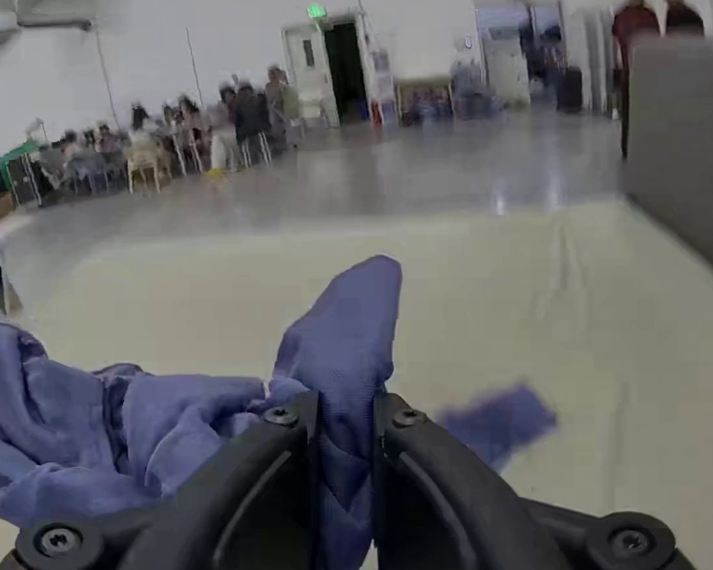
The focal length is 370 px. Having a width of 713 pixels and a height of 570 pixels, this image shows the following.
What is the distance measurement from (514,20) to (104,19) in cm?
857.6

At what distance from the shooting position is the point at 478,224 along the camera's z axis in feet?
3.192

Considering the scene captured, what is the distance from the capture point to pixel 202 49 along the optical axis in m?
5.783

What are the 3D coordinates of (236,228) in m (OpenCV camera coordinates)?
(-0.923, -0.425, 2.735)

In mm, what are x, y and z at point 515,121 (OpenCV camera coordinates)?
(2485, -2441, 5004)

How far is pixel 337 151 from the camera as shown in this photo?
15.249ft

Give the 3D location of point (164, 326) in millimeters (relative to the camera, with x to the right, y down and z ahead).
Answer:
(-430, 104, 768)

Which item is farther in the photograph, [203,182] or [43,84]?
[43,84]

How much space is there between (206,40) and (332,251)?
280.97 inches

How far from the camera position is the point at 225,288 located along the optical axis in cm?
88.6

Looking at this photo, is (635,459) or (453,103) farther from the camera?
(453,103)

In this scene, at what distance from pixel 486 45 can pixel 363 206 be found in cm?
528.7

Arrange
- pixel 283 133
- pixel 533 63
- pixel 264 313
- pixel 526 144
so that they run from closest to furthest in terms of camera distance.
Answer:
1. pixel 264 313
2. pixel 526 144
3. pixel 283 133
4. pixel 533 63

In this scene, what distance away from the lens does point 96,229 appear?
341.8cm

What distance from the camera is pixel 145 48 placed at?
578.9cm

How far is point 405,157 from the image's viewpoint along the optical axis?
12.826 feet

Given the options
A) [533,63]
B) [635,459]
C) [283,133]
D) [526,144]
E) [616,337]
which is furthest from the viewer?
[533,63]

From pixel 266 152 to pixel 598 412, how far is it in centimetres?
487.3

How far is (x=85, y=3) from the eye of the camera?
16.973ft

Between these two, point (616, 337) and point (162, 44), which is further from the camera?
point (162, 44)

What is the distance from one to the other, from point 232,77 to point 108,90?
10.760 feet

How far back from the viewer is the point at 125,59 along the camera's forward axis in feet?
19.402

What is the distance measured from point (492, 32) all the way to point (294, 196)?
532.3cm
